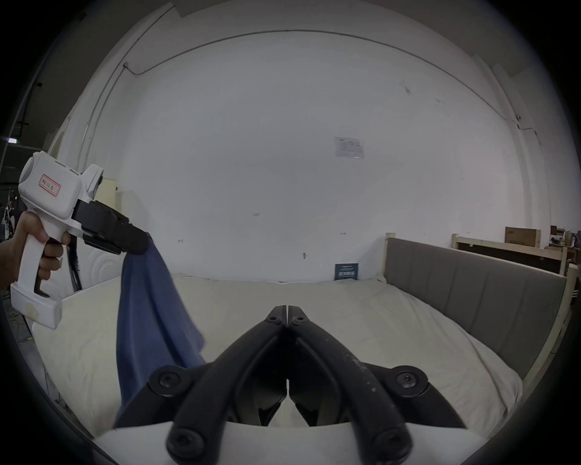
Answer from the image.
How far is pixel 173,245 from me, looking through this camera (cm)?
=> Depth: 119.2 cm.
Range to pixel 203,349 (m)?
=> Around 0.422 m.
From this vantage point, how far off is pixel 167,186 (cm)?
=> Roughly 116.7 cm.
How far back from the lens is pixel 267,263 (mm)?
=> Its depth is about 1182 mm.
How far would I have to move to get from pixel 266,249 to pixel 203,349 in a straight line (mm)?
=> That's roughly 805 mm.
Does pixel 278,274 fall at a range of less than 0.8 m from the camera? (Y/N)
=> N
